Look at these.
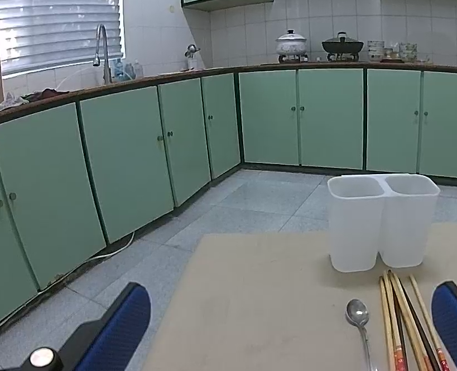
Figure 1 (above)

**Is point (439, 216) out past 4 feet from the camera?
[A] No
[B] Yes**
B

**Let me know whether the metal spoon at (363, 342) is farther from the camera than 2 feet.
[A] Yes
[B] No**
B

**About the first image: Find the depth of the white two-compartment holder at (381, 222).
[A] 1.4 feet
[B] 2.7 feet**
A

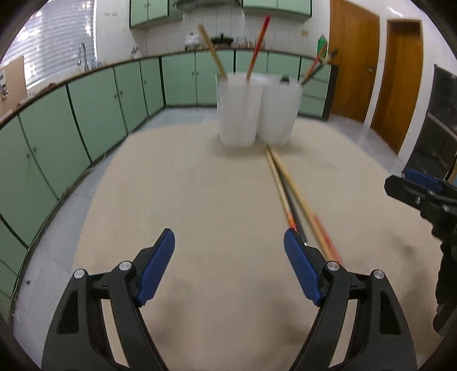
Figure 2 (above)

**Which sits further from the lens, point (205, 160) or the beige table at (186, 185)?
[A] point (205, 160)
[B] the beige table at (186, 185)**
A

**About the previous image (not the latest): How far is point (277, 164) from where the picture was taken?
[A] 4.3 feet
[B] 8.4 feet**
B

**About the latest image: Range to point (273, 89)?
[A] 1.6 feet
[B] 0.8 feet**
B

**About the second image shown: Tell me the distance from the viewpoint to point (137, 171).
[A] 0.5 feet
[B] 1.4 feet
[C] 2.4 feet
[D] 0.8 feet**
D

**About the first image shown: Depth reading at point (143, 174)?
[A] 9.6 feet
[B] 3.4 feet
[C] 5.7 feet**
C

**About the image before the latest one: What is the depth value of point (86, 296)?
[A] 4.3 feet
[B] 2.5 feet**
A

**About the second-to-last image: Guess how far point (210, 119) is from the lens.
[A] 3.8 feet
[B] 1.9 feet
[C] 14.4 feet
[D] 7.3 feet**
D

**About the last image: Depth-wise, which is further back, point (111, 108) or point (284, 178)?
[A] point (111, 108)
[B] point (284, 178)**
A

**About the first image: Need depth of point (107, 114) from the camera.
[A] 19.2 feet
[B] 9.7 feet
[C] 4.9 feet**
C

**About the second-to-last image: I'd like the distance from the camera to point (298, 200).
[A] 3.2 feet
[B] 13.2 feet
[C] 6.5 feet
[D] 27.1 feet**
C

